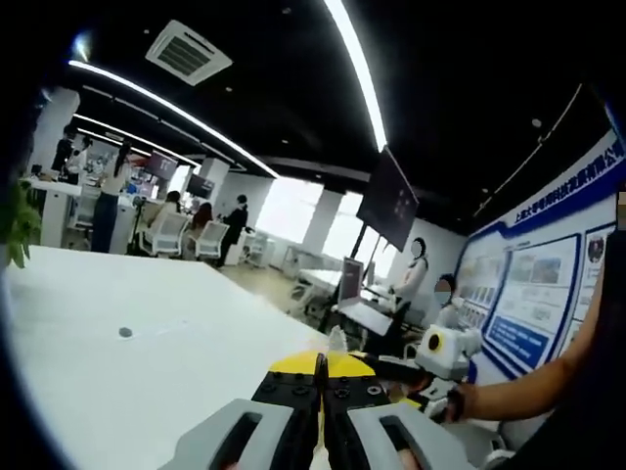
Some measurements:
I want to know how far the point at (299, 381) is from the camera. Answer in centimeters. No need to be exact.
about 7 cm
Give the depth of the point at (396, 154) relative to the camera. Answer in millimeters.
about 2751 mm
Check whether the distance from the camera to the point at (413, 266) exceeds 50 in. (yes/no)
yes
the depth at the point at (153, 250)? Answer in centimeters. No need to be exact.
about 173 cm
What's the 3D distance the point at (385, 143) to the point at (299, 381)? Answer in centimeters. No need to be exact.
about 256 cm
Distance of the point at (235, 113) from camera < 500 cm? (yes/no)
yes
